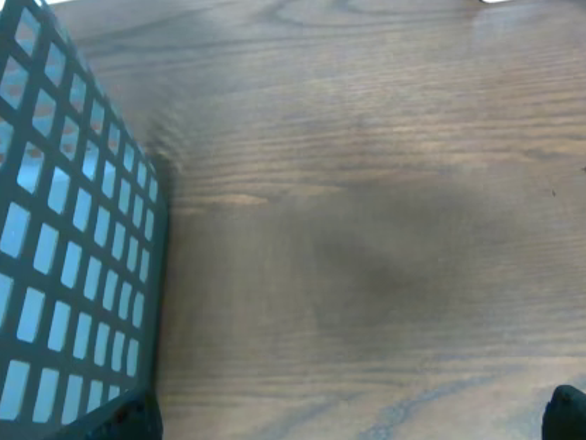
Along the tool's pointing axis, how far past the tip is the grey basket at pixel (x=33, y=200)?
153 millimetres along the approach axis.

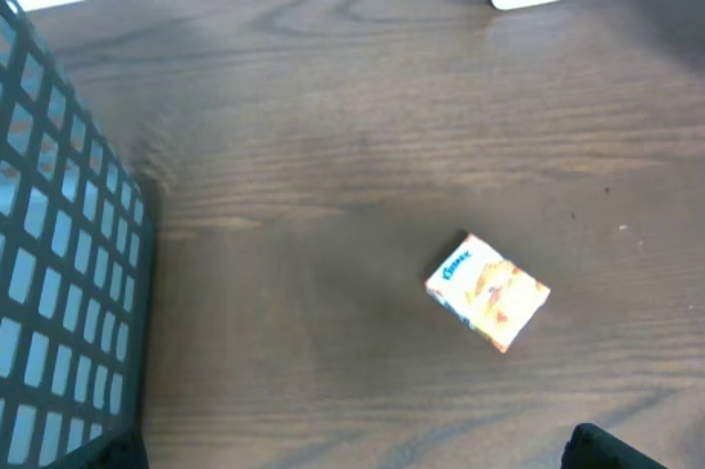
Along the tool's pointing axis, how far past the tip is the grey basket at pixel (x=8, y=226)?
153 millimetres along the approach axis.

